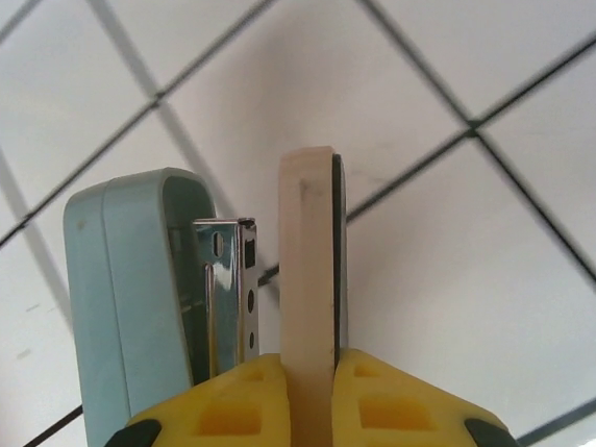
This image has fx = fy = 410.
1. Between the point at 341,415 and the point at 503,1, which is nearer the lens?
the point at 341,415
2. What's the depth of the point at 167,239 in this frame?
3.6 in
3. Is the gap between the camera and the point at 172,345 smaller than 2 in? Answer yes or no.
no
4. Is the point at 333,349 less than 2 in out from the lens? Answer yes or no.
no
5. Tell me the distance from the viewpoint to the point at 292,273.
3.0 in
6. Distance between the point at 172,345 and the point at 333,349 please
1.5 in
